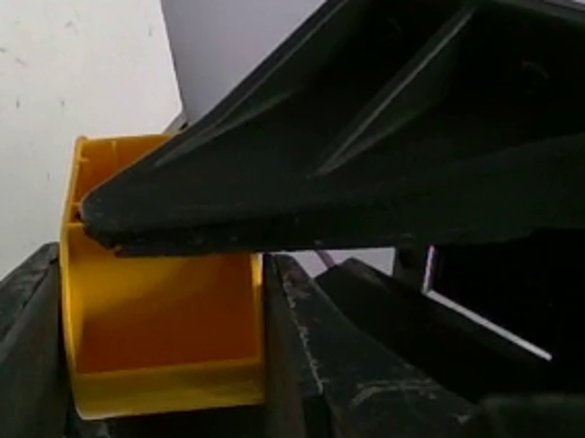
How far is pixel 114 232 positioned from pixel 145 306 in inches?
0.60

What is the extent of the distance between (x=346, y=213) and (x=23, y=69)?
0.410 meters

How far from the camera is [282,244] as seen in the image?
125mm

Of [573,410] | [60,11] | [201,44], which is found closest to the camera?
[573,410]

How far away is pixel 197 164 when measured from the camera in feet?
0.432

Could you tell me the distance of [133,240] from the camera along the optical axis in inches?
4.82

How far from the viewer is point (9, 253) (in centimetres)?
47.6

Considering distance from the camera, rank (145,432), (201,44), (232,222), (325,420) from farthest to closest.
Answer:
(201,44)
(145,432)
(232,222)
(325,420)

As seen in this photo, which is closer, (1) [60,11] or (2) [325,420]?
(2) [325,420]

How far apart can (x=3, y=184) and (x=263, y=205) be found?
0.383 meters

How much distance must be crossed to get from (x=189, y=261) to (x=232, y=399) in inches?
0.95

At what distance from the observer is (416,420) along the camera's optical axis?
7.6 centimetres

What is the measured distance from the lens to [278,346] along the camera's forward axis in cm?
11.1

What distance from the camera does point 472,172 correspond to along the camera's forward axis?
12.3cm

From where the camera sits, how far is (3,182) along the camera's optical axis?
0.466m

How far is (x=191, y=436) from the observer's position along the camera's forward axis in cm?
15.1

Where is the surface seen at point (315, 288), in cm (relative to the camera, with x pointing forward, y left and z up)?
(12.3, -0.3, -1.0)

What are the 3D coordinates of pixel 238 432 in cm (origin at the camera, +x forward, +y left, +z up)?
(15.2, 1.0, -3.9)

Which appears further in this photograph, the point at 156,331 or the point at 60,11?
the point at 60,11

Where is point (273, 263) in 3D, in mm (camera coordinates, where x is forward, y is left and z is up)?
(136, 3, -7)

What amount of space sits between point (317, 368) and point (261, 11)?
2.188ft

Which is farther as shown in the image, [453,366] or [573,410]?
[453,366]

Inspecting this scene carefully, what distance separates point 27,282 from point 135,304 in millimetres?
18
